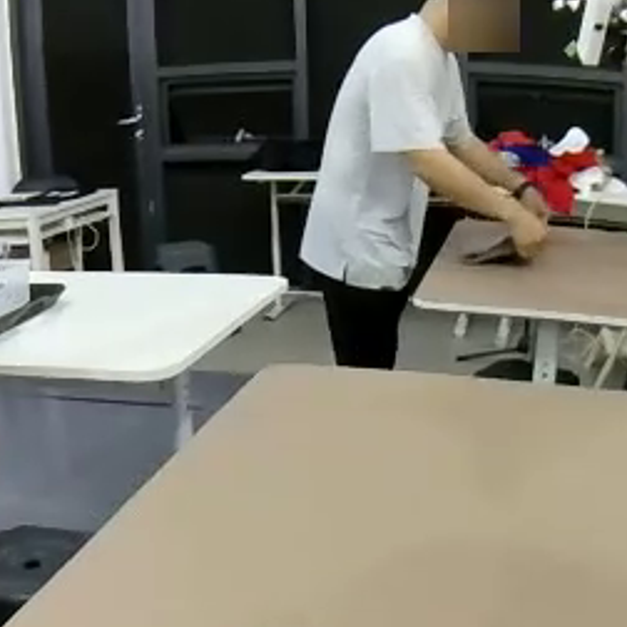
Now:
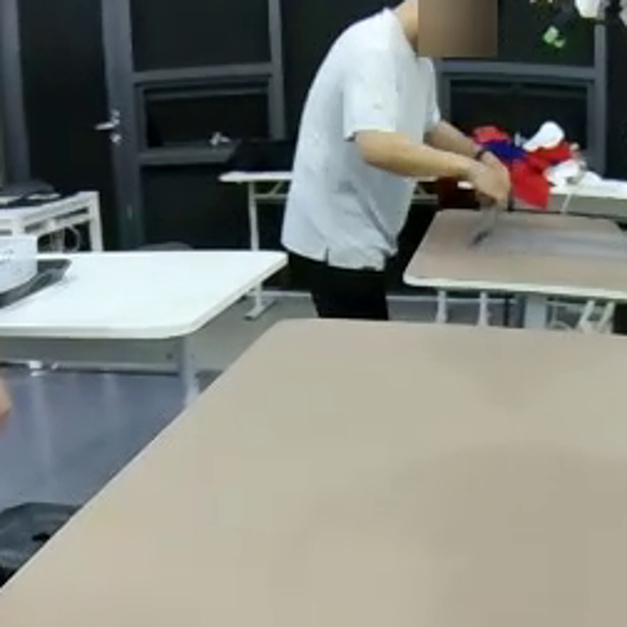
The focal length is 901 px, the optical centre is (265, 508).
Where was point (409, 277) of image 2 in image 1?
[424, 300]
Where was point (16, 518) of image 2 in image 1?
[8, 544]
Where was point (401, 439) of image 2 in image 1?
[372, 526]
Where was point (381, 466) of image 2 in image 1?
[345, 562]
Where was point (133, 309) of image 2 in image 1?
[122, 347]
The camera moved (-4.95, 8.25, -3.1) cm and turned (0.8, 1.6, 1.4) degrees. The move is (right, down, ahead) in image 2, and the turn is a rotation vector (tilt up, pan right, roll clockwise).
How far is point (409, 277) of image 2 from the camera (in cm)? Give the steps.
Match in image 1: (424, 300)
Lens distortion: too large to triangulate
Depth ≈ 193.3 cm
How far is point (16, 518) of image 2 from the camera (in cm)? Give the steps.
Match in image 1: (8, 544)
Lens distortion: too large to triangulate
Depth ≈ 168.7 cm
